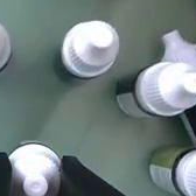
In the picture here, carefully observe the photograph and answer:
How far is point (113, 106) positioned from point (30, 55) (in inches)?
1.59

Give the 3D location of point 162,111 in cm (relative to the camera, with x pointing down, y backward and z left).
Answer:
(0.5, -13.3, -2.0)

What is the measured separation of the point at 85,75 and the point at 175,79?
0.028 m

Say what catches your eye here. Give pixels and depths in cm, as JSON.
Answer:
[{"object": "white-capped bottle", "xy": [35, 177], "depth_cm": 9.3}]

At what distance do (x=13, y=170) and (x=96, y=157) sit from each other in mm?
67

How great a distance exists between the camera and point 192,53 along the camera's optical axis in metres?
0.155

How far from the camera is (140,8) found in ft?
0.550

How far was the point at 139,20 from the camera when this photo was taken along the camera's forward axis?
167mm

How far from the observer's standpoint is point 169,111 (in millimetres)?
132

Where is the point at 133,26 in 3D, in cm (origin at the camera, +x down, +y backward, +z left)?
(-3.0, -16.6, -1.4)

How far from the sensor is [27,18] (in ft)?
0.515

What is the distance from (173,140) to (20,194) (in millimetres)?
89

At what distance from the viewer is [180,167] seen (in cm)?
14.2

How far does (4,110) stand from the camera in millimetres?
152

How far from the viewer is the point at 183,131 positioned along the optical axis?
0.168m
